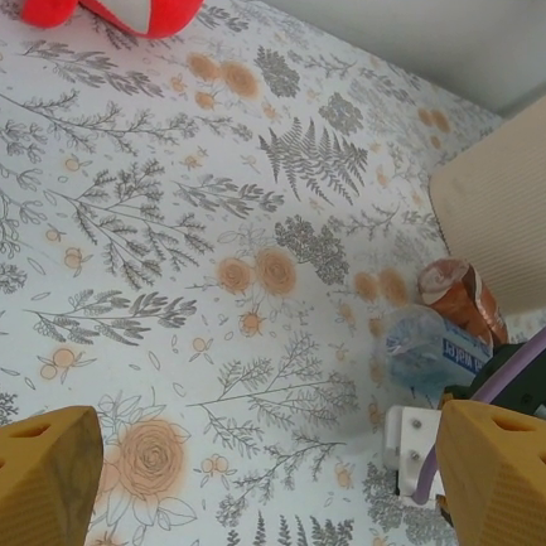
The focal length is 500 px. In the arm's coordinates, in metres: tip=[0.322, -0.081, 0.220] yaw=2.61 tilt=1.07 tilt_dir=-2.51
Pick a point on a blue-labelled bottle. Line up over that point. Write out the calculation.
Blue-labelled bottle: pixel (435, 347)
Spot straight below the gripper: (23, 480)
Offset right in the image ≈ 0.284 m
Offset up in the image ≈ 0.101 m
Image right, in the arm's axes = (cos(yaw), sin(yaw)) = (cos(2.61), sin(2.61)) = (-0.862, 0.507)
Image up, in the arm's axes = (-sin(yaw), cos(yaw)) = (-0.507, -0.862)
Move = offset right × image right + offset up × image up = 0.284 × (-0.862, 0.507) + 0.101 × (-0.507, -0.862) = (-0.296, 0.057) m
Target = tip + move = (0.322, -0.081) + (-0.296, 0.057) = (0.026, -0.024) m
Distance to move = √((-0.296)² + 0.057²) = 0.301 m
Lined up before the move (within 0.02 m)? 0.301 ≥ 0.02, so no
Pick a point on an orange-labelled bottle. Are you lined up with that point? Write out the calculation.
Orange-labelled bottle: pixel (464, 298)
Spot straight below the gripper: (23, 480)
Offset right in the image ≈ 0.343 m
Offset up in the image ≈ 0.158 m
Image right, in the arm's axes = (cos(yaw), sin(yaw)) = (cos(2.61), sin(2.61)) = (-0.862, 0.507)
Image up, in the arm's axes = (-sin(yaw), cos(yaw)) = (-0.507, -0.862)
Move = offset right × image right + offset up × image up = 0.343 × (-0.862, 0.507) + 0.158 × (-0.507, -0.862) = (-0.376, 0.038) m
Target = tip + move = (0.322, -0.081) + (-0.376, 0.038) = (-0.054, -0.043) m
Distance to move = √((-0.376)² + 0.038²) = 0.378 m
Lined up (within 0.02 m)? 0.378 ≥ 0.02, so no
